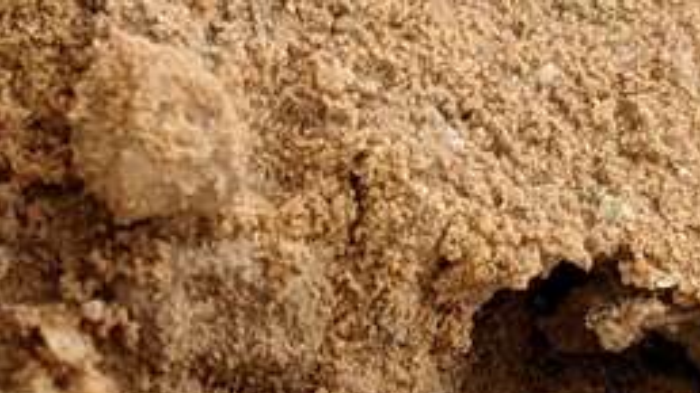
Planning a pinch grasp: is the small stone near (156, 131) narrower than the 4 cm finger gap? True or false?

true

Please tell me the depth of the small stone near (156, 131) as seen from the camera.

19.6 cm

